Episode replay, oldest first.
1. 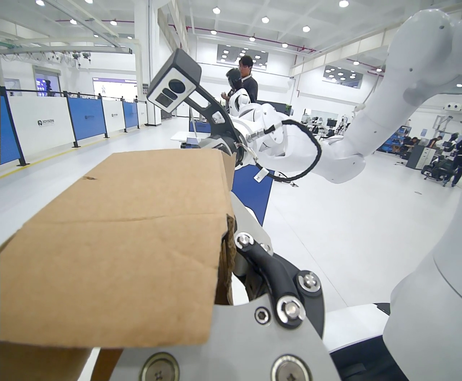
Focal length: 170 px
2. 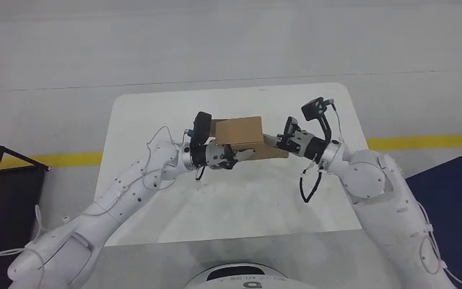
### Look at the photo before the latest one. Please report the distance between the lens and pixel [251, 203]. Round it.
Around 1.3 m

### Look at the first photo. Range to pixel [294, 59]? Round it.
Around 6.5 m

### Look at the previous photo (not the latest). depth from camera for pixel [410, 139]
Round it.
Around 5.3 m

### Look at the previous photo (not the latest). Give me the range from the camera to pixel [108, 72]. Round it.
Around 5.5 m

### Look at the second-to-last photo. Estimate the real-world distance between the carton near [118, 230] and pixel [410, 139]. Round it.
Around 8.4 m

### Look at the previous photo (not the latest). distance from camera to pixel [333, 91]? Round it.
Around 6.3 m

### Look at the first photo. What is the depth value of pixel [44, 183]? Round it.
Around 2.0 m

